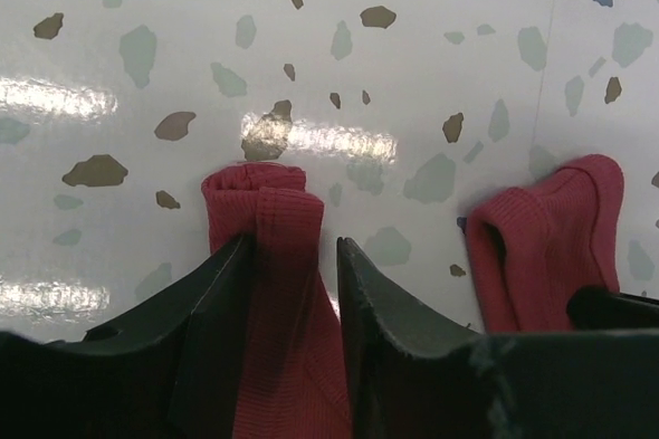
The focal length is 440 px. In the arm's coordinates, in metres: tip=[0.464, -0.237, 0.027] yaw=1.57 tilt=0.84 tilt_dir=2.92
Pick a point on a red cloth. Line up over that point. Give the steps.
Red cloth: pixel (554, 226)
Where the gripper would land: (293, 246)
Gap right in the image ≈ 0.101 m
Gap up in the image ≈ 0.004 m
Image right, in the arm's axes = (cos(yaw), sin(yaw)) = (cos(1.57), sin(1.57)) = (0.001, 1.000)
Image up, in the arm's axes = (-sin(yaw), cos(yaw)) = (-1.000, 0.001)
Move = gap right × image right + gap up × image up = 0.101 × (0.001, 1.000) + 0.004 × (-1.000, 0.001) = (-0.004, 0.101) m
Target = tip + move = (0.464, -0.237) + (-0.004, 0.101) = (0.460, -0.136) m
Distance to move = √((-0.004)² + 0.101²) = 0.101 m
Lined up before the move (within 0.02 m)? 0.101 ≥ 0.02, so no
